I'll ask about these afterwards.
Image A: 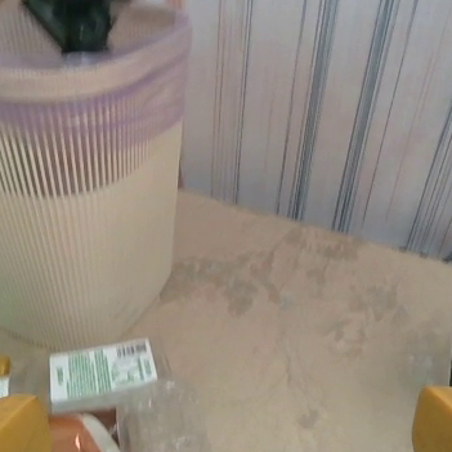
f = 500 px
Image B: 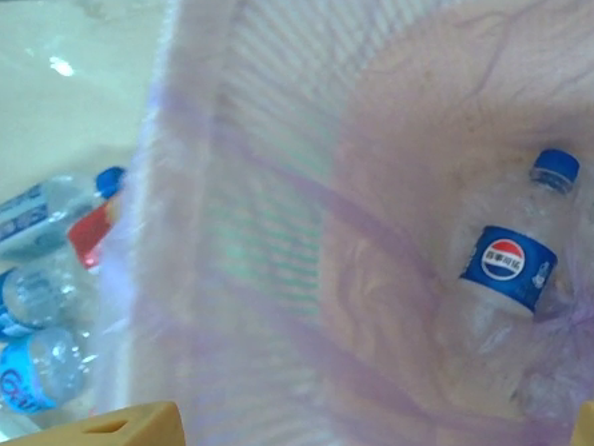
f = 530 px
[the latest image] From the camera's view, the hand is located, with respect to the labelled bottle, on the left.
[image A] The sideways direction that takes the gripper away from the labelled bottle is right.
